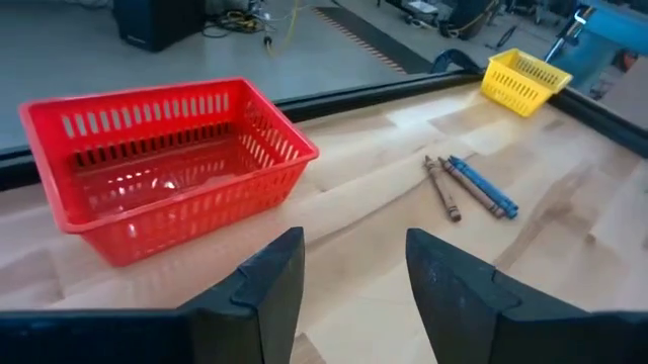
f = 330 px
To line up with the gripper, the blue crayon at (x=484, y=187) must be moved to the left in this image.
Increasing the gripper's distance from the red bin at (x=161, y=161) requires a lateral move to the right.
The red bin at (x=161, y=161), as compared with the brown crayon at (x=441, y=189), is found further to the left in the image.
